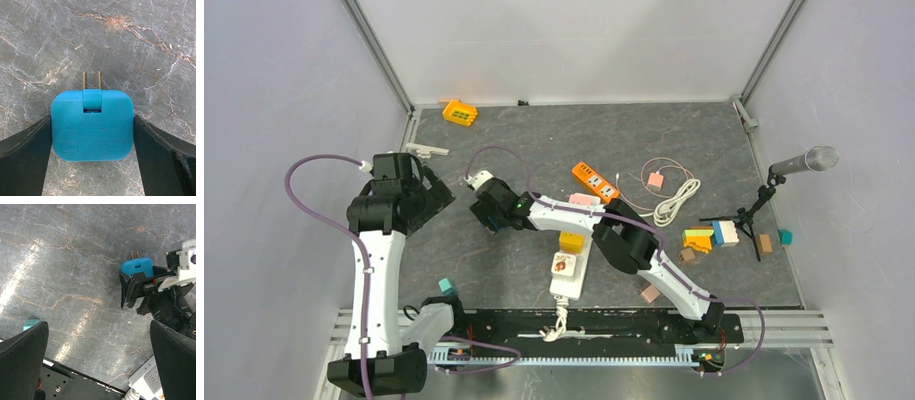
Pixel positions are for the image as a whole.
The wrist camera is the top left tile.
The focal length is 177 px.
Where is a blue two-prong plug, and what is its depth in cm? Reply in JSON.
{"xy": [91, 124], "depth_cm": 13.7}
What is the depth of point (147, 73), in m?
0.152
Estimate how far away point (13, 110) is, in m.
0.153
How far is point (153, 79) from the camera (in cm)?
15.3
